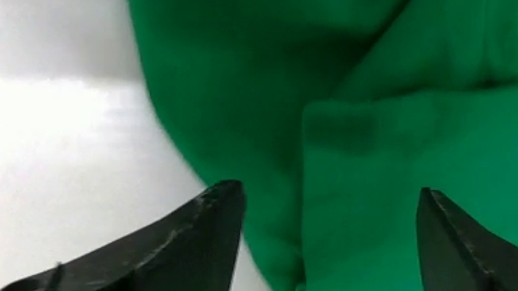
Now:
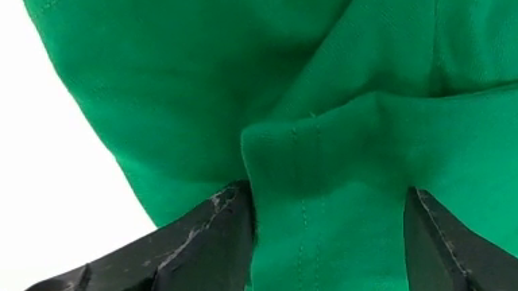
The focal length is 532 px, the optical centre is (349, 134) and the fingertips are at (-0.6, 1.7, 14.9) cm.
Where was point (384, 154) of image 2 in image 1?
[431, 138]
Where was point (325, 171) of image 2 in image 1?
[374, 151]
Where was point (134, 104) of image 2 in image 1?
[200, 81]
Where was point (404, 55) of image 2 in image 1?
[456, 51]
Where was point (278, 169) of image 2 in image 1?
[331, 145]
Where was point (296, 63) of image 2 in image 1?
[355, 51]
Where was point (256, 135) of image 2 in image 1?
[316, 113]
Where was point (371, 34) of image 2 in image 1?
[428, 32]
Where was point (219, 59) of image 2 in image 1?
[288, 44]
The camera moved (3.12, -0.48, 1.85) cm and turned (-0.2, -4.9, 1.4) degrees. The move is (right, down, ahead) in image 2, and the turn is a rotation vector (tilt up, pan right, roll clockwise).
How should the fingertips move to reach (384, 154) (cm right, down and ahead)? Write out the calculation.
Match in image 1: (431, 138)
Lens distortion: small
Without the rotation = (431, 138) rotated by (0.2, 4.9, -1.4) degrees = (478, 134)
Parallax in x = 478 - 384 = 94 px
Pixels from centre = 478 - 349 = 129 px
Depth = (focal length · move right - pixels from centre · move ahead) / parallax = (532 · 3.12 - 129 · 1.85) / 94 = (1659.84 - 238.65) / 94 = 1421.19 / 94 = 15.1 cm
Right of the camera = (x - centre x) · depth / focal length = (384 - 349) · 15.1 / 532 = 1.0 cm
Down from the camera = (y - centre y) · depth / focal length = (154 - 134) · 15.1 / 532 = 0.6 cm
Offset = (right, down, depth) - fingertips = (1.0, 0.6, 15.1) - (-0.6, 1.7, 14.9) = (1.6, -1.1, 0.2) cm
Between the fingers? maybe
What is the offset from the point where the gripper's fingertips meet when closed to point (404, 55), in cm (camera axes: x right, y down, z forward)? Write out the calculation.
Match in image 1: (456, 51)
Lens distortion: small
Without the rotation = (456, 51) rotated by (0.2, 4.9, -1.4) degrees = (502, 44)
Parallax in x = 502 - 404 = 98 px
Pixels from centre = 502 - 349 = 153 px
Depth = (focal length · move right - pixels from centre · move ahead) / parallax = (532 · 3.12 - 153 · 1.85) / 98 = (1659.84 - 283.05) / 98 = 1376.79 / 98 = 14.0 cm
Right of the camera = (x - centre x) · depth / focal length = (404 - 349) · 14.0 / 532 = 1.4 cm
Down from the camera = (y - centre y) · depth / focal length = (55 - 134) · 14.0 / 532 = -2.1 cm
Offset = (right, down, depth) - fingertips = (1.4, -2.1, 14.0) - (-0.6, 1.7, 14.9) = (2.0, -3.8, -0.9) cm
Between the fingers? no
